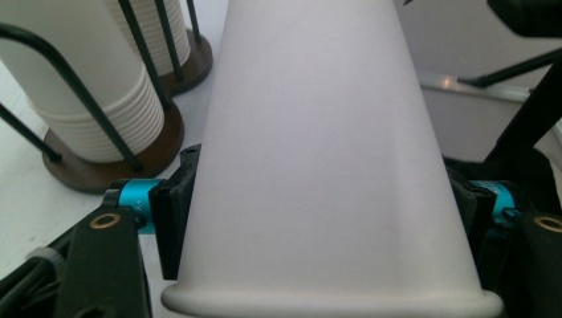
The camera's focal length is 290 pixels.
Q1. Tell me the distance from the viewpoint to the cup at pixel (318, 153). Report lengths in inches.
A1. It's 2.8 inches away.

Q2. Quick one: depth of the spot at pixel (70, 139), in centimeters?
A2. Its depth is about 19.5 centimeters.

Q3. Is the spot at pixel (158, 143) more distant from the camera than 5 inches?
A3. yes

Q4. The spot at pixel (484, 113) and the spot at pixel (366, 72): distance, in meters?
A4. It comes to 1.290 meters.

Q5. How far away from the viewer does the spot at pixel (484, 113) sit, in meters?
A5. Maybe 1.106 meters.

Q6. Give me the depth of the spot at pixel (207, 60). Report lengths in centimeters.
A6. Depth: 29.6 centimeters.

